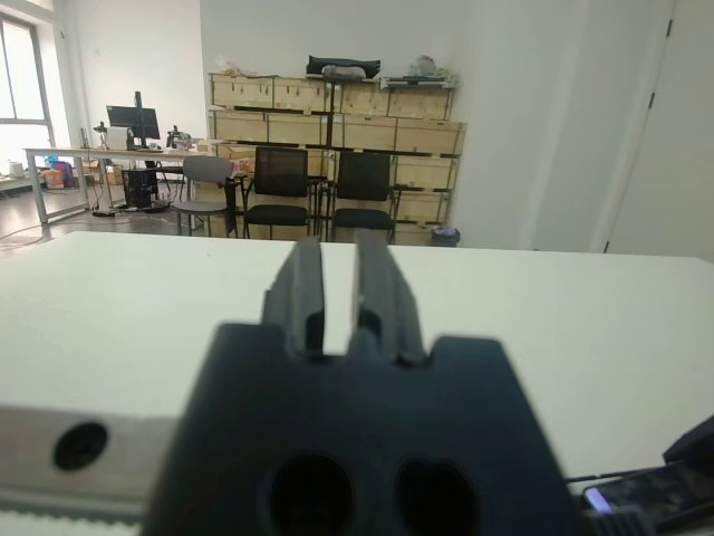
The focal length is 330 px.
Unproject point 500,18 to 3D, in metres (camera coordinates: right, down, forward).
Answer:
(1.007, -1.554, 2.011)

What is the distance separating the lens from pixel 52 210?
287.9 centimetres

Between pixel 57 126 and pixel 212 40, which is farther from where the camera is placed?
pixel 57 126

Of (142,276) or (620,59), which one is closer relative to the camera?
(142,276)

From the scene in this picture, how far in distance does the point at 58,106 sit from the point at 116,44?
39.64 inches

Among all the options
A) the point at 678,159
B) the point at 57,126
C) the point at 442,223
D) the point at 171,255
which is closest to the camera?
the point at 171,255

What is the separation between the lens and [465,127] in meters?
2.275

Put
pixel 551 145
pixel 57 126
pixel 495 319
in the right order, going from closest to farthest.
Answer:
pixel 495 319, pixel 551 145, pixel 57 126

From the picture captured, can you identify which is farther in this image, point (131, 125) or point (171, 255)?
point (131, 125)

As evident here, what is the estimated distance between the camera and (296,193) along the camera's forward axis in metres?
2.320

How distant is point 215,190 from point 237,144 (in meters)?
0.384

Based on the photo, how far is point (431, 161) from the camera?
236.9 centimetres

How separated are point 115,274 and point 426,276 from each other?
480mm

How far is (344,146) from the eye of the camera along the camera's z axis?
7.741 ft

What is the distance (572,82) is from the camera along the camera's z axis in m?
1.830

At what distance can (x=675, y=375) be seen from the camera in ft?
1.079

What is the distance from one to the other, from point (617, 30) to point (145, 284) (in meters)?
2.490

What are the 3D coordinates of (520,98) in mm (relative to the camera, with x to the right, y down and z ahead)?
(1122, -1047, 2010)

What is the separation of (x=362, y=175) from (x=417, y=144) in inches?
18.16

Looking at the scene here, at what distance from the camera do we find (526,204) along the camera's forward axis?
2.114 m

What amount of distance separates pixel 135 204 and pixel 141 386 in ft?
11.095

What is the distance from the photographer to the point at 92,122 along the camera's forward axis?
11.436 ft

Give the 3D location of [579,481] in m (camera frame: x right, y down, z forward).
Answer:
(0.142, 0.125, 0.190)
